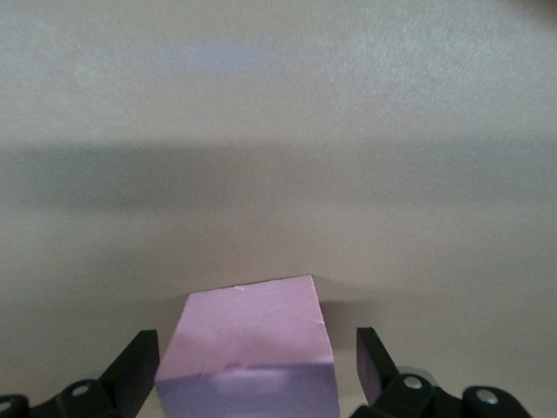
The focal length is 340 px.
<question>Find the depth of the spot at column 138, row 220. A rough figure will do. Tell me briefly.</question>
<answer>Around 0.16 m.</answer>
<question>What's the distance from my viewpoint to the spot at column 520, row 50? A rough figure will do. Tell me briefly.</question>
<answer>About 0.14 m.</answer>
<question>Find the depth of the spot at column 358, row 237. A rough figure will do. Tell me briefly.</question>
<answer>I'd say 0.16 m.</answer>
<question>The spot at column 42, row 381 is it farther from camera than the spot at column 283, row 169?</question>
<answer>Yes.</answer>
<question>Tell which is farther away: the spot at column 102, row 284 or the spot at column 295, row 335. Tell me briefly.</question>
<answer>The spot at column 102, row 284 is deeper.</answer>
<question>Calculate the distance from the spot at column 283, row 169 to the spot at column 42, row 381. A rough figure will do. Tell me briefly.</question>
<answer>0.17 m</answer>
